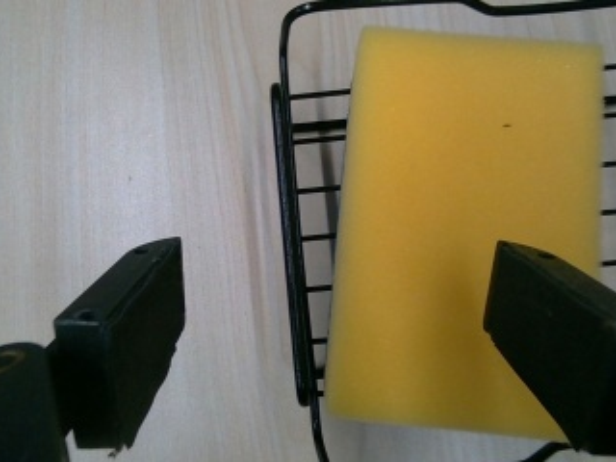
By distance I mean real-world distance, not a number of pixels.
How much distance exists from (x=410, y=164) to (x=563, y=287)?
2.18 inches

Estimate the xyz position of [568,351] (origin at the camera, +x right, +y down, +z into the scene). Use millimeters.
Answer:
(42, 20, 69)

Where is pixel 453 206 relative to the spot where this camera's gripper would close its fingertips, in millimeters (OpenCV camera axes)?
(34, -13, 2)

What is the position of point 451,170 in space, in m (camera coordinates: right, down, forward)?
(0.039, -0.017, 0.116)

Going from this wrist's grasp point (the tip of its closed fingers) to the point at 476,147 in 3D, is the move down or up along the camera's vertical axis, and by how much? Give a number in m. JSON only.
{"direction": "up", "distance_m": 0.029}

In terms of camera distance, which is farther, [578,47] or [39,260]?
[39,260]

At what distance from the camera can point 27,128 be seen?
0.18 m

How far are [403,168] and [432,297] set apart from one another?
3.6 centimetres

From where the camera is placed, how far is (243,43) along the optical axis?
0.19 m

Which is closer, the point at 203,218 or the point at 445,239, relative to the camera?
the point at 445,239

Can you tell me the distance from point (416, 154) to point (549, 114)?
3.9cm

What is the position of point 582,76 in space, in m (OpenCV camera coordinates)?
(0.077, -0.044, 0.119)

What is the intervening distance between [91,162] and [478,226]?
16.1 cm

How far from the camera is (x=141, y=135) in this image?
18.5 centimetres

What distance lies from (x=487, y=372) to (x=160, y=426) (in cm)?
13.1

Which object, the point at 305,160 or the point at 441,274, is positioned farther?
the point at 305,160

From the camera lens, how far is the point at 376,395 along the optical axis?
110mm

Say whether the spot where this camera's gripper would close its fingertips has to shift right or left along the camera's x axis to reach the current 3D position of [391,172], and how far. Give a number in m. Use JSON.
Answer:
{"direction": "right", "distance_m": 0.018}

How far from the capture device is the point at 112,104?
0.19m

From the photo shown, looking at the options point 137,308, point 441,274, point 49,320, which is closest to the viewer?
point 137,308

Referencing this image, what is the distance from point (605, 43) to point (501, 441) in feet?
0.59

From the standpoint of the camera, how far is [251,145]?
18.5 centimetres

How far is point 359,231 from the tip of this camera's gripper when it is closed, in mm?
11

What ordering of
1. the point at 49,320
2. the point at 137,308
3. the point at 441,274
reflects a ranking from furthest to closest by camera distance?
the point at 49,320
the point at 441,274
the point at 137,308

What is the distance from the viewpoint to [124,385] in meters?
0.06

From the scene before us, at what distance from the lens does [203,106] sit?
18.7 cm

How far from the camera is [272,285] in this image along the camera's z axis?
0.584ft
